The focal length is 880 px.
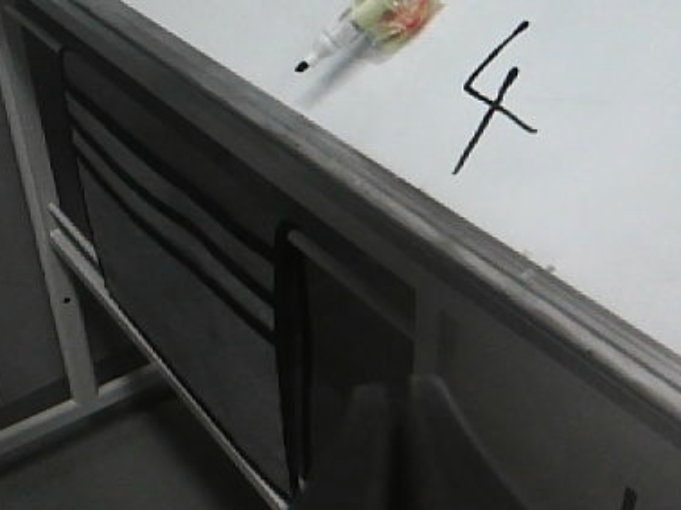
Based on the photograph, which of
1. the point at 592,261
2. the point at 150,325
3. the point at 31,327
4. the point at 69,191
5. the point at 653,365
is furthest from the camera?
the point at 31,327

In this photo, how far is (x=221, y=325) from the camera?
76.6cm

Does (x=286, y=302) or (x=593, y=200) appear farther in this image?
(x=286, y=302)

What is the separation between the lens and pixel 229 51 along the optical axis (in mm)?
529

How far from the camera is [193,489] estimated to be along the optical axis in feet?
4.517

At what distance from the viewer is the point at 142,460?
142.5 centimetres

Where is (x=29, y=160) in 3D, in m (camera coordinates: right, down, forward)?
(-0.383, -0.118, 1.117)

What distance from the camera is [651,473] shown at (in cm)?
38.6

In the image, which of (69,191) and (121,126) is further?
(69,191)

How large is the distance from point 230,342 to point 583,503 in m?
0.385

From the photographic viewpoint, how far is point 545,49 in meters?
0.393

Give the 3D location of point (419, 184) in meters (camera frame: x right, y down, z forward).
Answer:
(0.037, -0.033, 0.408)

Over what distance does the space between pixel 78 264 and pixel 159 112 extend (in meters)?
0.454

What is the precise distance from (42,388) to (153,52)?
0.920 meters

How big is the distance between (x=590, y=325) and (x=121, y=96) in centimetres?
54.5

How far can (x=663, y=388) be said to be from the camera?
30.5 centimetres

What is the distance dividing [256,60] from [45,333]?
917 millimetres

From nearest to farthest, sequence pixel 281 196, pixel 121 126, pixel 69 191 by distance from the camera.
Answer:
pixel 281 196 < pixel 121 126 < pixel 69 191

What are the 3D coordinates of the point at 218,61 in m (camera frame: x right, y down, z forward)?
(-0.073, -0.116, 0.531)

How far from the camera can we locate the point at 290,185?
503 mm

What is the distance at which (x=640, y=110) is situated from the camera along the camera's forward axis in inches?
13.93

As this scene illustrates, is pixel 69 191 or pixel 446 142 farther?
pixel 69 191

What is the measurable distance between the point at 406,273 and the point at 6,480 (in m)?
1.162
